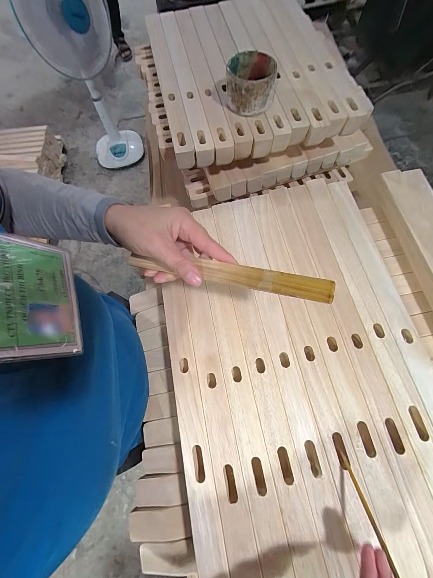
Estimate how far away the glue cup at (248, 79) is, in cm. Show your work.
Opposite edges: (251, 50), (251, 116)
Real size ≈ 11.3 cm
Size in the image = 116 - 50 = 66 px
Focal length ≈ 230 px
Depth = focal length * real size / size in the image = 230 * 11.3 / 66 = 39.4 cm
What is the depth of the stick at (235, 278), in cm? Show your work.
Opposite edges: (130, 258), (335, 293)
Real size ≈ 21.1 cm
Size in the image = sqrt((335 - 130)^2 + (293 - 258)^2) = 208 px
Depth = focal length * real size / size in the image = 230 * 21.1 / 208 = 23.3 cm
